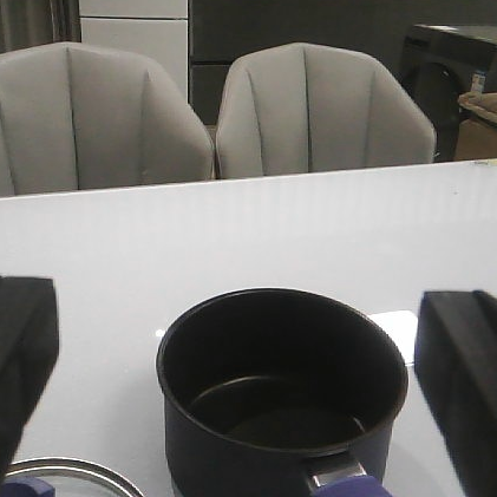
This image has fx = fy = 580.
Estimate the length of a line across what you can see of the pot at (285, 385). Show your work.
Actual span ~ 15.0 cm
Edge pixels: (164, 393), (405, 393)
Span in the image = 405 - 164 = 241 px
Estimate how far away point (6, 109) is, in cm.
107.3
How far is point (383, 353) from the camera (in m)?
0.416
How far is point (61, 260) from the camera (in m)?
0.689
